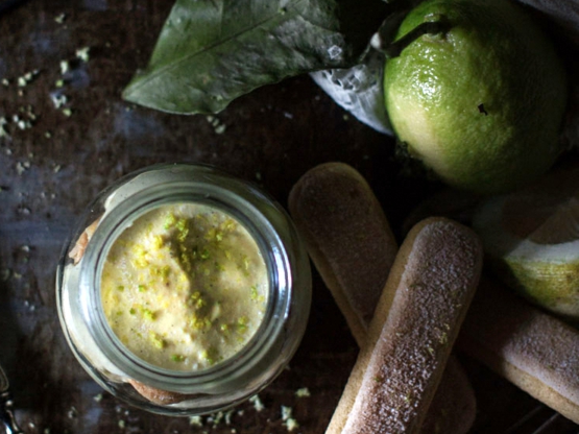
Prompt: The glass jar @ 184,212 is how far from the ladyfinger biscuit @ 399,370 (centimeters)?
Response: Around 8.0 cm.

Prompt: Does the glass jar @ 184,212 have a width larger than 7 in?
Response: no

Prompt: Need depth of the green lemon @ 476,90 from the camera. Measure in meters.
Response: Estimated at 0.297 m.

